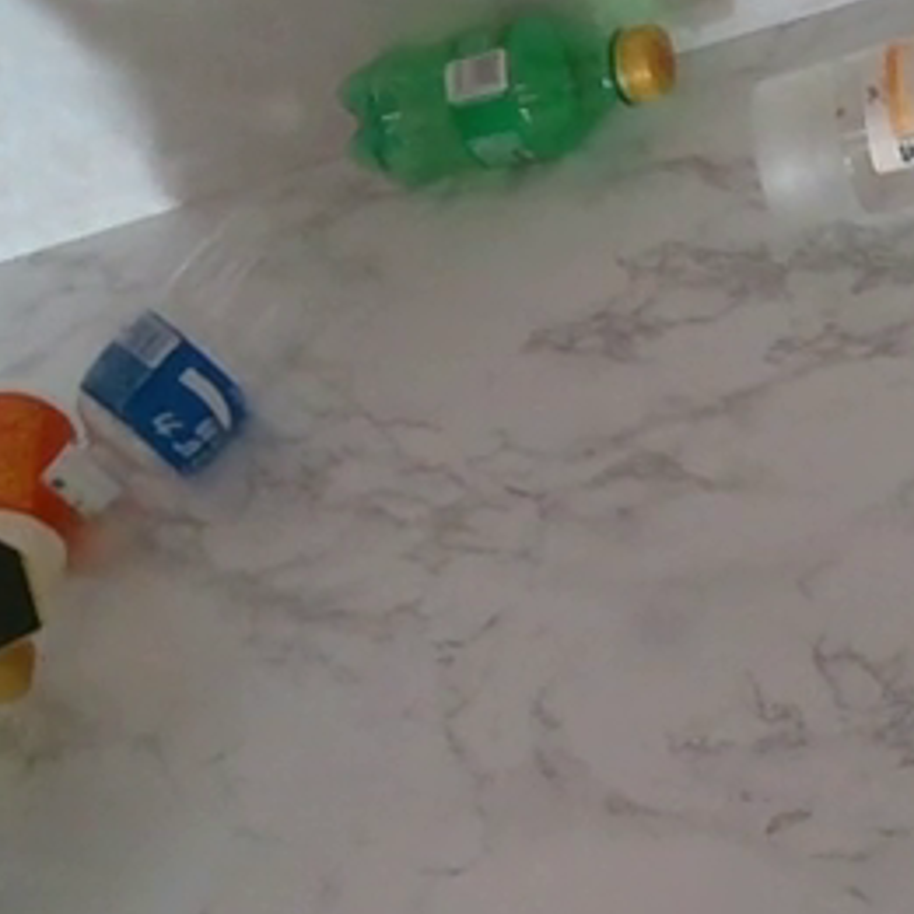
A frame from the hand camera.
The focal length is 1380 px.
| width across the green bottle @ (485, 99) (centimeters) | 6 |
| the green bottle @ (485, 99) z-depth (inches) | 24 |
